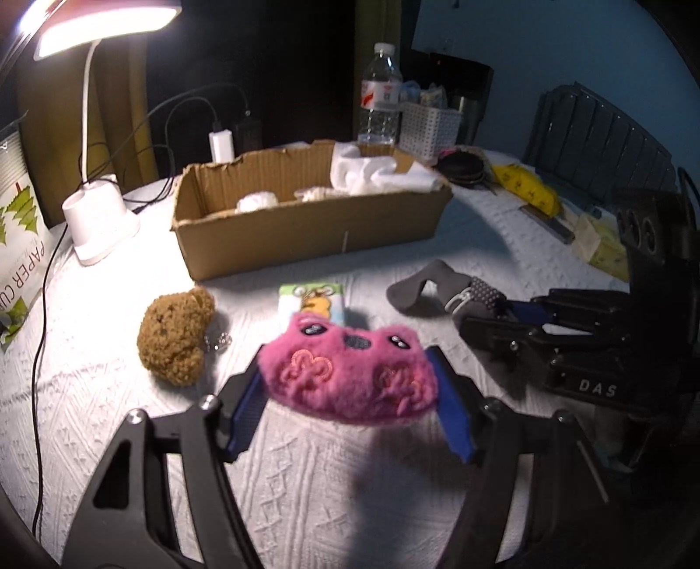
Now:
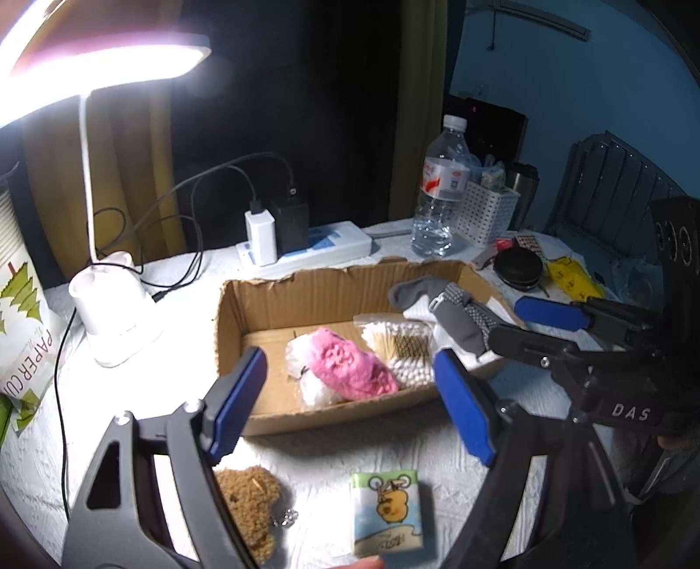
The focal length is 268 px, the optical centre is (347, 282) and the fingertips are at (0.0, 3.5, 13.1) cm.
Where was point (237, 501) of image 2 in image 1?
[173, 310]
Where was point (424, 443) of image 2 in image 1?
[357, 278]
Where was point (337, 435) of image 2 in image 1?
[276, 272]
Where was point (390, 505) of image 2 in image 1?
[312, 309]
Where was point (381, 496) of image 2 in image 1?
[304, 302]
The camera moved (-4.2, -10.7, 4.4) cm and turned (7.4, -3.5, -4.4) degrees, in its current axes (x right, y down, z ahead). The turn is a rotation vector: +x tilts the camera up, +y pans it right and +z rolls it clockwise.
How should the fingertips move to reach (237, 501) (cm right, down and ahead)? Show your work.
In image 1: (173, 310)
Lens distortion: too large to triangulate
Depth ≈ 11.6 cm
Right of the camera ≈ -7.0 cm
Down from the camera ≈ 13.8 cm
From the fingertips = (right, down, depth) − fingertips = (-7.0, 13.8, 11.6) − (0.0, 3.5, 13.1) = (-7.0, 10.3, -1.5) cm
Between the fingers? no
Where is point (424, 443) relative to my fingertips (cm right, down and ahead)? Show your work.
In image 1: (357, 278)
Lens distortion: too large to triangulate
Depth ≈ 19.0 cm
Right of the camera ≈ 6.5 cm
Down from the camera ≈ 13.5 cm
From the fingertips = (right, down, depth) − fingertips = (6.5, 13.5, 19.0) − (0.0, 3.5, 13.1) = (6.5, 10.0, 5.9) cm
Between the fingers? no
